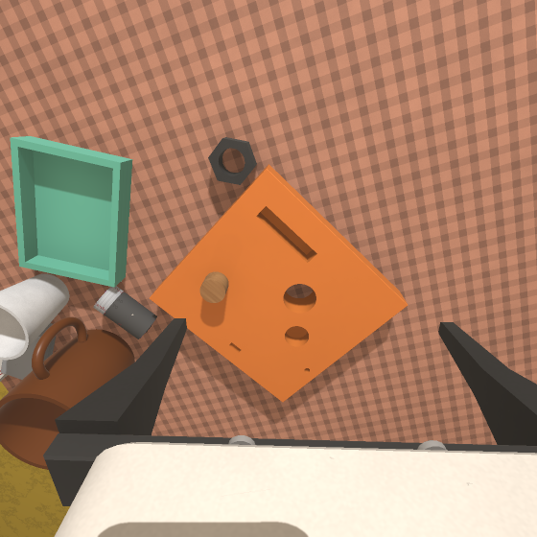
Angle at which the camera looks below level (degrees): 67 degrees
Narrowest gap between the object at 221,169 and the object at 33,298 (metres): 0.22 m
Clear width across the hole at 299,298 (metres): 0.03 m
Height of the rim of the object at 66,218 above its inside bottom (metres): 0.02 m
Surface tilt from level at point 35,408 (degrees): 87 degrees
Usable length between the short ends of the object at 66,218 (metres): 0.12 m
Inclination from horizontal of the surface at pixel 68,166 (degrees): 0 degrees
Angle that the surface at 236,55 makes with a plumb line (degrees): 90 degrees
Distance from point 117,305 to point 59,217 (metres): 0.11 m
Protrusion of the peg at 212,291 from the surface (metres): 0.02 m
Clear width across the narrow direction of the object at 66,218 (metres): 0.09 m
